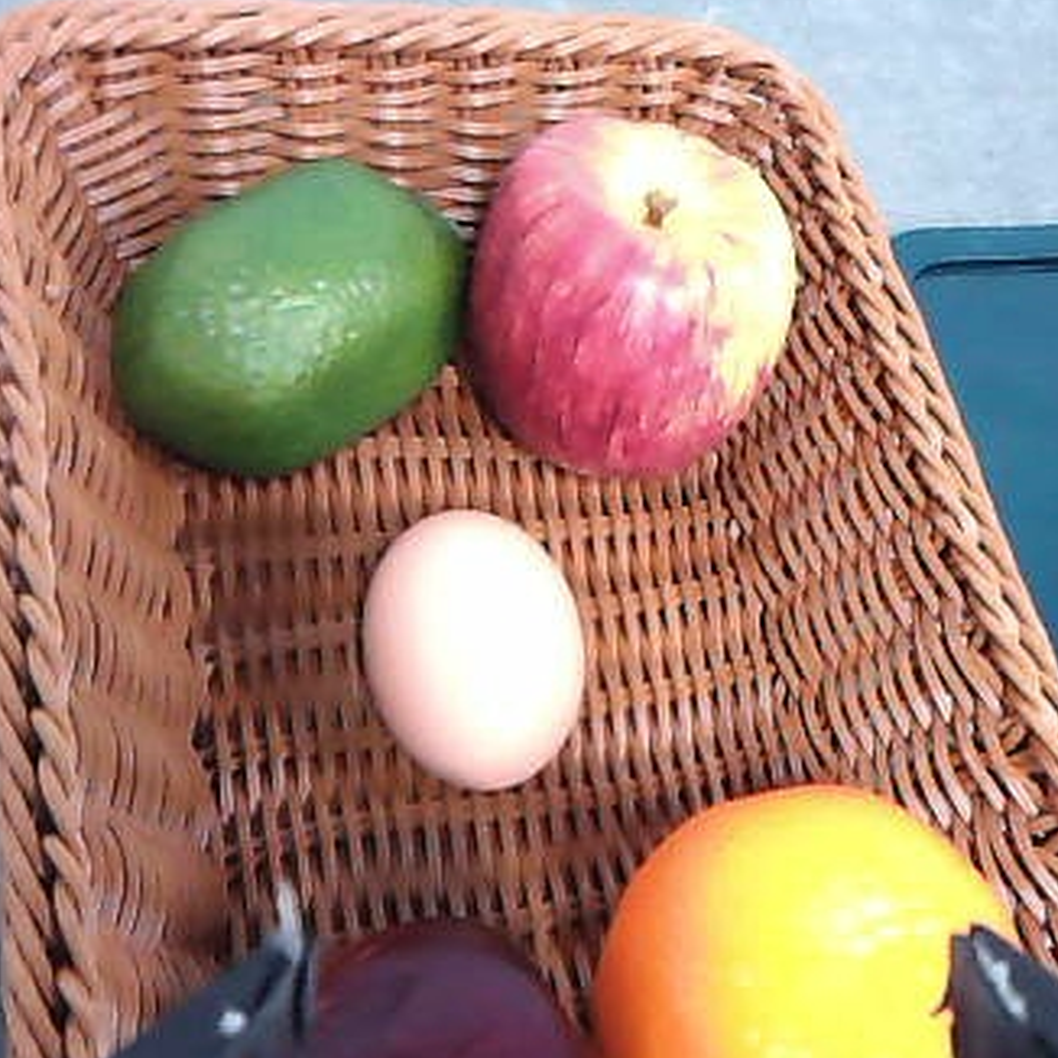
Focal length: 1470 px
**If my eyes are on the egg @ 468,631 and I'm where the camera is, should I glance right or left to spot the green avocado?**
left

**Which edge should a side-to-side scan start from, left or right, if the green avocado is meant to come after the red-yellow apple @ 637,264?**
right

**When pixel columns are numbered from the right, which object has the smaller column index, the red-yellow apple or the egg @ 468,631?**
the red-yellow apple

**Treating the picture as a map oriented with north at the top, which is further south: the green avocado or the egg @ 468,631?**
the egg

